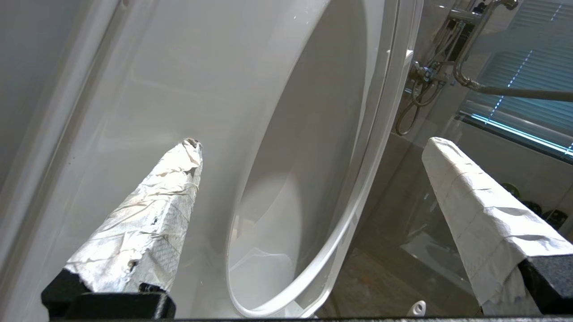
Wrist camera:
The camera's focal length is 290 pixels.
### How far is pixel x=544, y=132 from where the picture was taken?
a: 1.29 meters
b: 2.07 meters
a

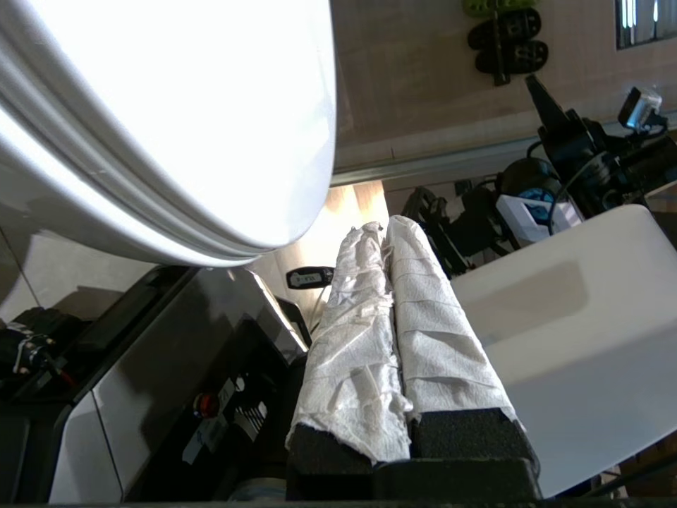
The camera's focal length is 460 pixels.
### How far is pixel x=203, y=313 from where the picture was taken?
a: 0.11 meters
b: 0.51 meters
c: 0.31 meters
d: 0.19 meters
b

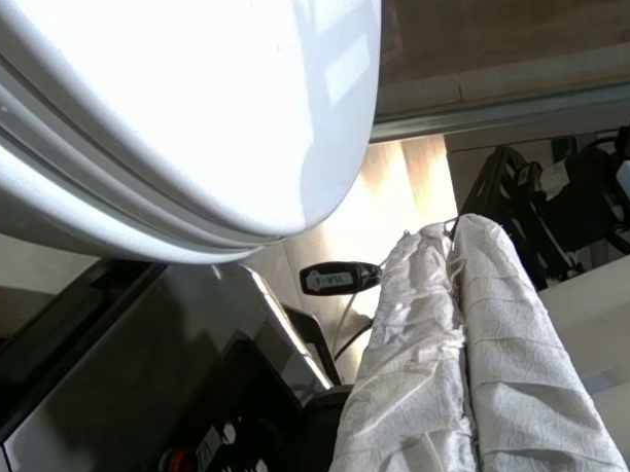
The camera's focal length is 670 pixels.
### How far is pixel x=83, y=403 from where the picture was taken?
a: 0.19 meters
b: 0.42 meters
b

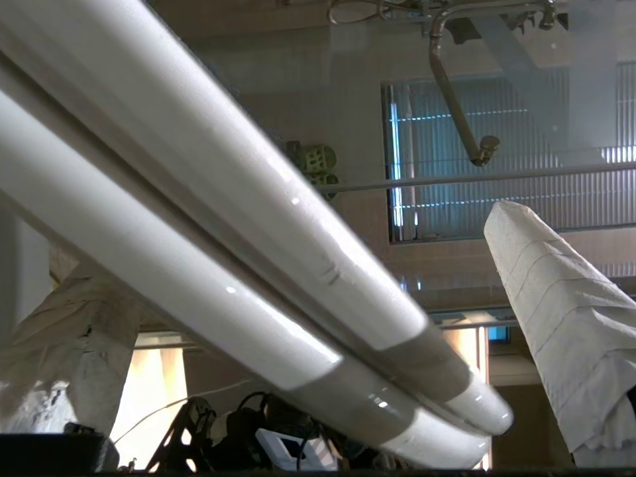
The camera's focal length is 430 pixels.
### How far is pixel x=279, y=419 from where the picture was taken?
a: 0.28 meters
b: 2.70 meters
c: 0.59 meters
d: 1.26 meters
c

